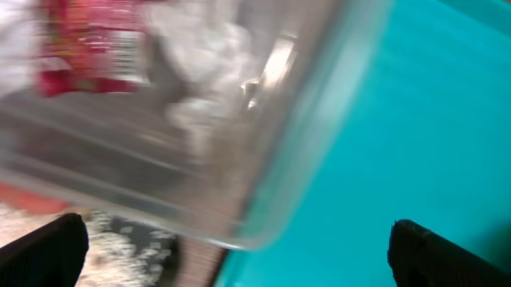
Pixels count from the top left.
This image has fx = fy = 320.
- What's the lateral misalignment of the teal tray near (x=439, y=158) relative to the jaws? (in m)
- In the left-right direction, the teal tray is displaced from the claw by 0.165 m to the right.
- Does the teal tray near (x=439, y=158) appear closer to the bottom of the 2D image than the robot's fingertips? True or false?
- False.
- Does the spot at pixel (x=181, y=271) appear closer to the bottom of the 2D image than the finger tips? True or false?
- True.
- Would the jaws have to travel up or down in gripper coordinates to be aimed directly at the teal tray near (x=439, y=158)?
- In gripper coordinates, the vertical direction toward the teal tray near (x=439, y=158) is down.
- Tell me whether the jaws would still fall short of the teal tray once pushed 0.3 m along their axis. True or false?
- false
